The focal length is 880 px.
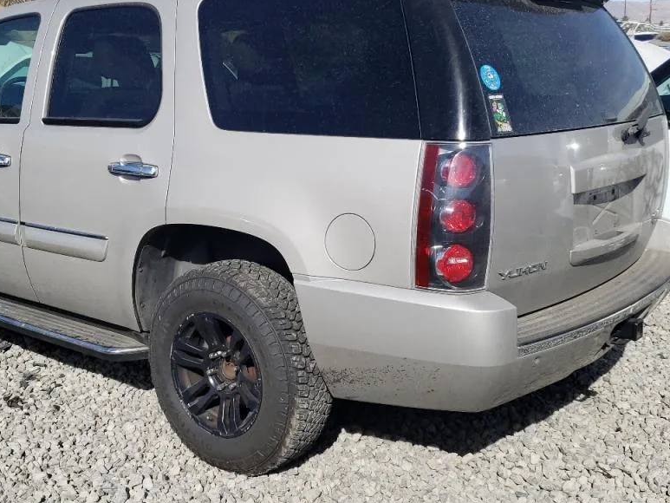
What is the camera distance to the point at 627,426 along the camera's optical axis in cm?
418

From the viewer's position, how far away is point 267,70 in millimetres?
3409

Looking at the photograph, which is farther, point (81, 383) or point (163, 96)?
point (81, 383)

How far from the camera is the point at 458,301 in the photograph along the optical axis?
117 inches

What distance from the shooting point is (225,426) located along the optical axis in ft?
11.7

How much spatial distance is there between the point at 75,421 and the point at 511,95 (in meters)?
2.43

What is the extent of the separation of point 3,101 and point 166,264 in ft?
4.38

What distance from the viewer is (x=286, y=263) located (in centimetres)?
332

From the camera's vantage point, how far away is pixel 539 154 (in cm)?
313

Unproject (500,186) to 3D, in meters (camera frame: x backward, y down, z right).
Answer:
(-2.98, -0.22, 0.55)

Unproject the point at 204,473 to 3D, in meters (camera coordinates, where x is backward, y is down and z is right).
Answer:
(-3.63, 0.91, -0.54)

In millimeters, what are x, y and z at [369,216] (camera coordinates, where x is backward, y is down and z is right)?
(-3049, -122, 117)

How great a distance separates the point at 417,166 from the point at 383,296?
456mm

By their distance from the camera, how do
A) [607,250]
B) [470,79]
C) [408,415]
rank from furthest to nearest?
[408,415] > [607,250] > [470,79]

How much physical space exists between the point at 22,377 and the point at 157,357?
1222 mm

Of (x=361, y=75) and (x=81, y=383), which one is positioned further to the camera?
(x=81, y=383)

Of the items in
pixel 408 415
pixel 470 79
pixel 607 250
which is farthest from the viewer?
pixel 408 415

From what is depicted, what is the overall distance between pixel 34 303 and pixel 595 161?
9.08 feet

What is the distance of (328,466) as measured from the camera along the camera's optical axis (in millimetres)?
3713

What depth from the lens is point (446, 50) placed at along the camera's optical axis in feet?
9.90

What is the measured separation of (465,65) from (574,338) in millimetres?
1084

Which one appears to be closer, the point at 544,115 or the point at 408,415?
the point at 544,115

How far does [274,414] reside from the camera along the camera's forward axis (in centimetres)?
333
